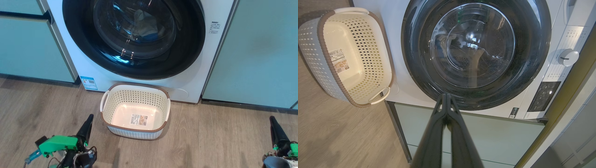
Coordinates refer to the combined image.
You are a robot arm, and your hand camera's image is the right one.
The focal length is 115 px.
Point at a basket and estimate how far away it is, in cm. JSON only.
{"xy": [356, 46], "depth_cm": 45.7}
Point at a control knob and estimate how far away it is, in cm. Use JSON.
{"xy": [568, 57], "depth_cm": 34.1}
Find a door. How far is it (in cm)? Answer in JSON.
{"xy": [419, 69], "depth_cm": 45.4}
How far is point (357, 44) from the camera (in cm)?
45.3
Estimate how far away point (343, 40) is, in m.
0.416
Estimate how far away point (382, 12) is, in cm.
41.0
